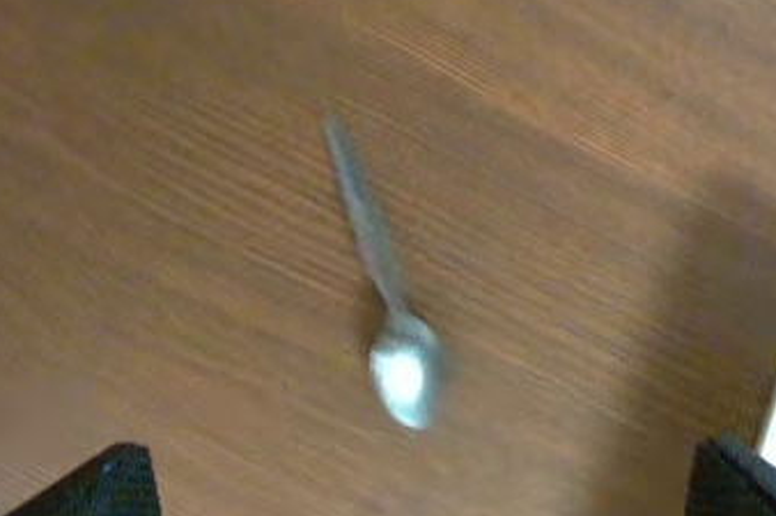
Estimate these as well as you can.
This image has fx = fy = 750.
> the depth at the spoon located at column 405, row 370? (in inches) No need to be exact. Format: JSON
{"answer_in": 11}
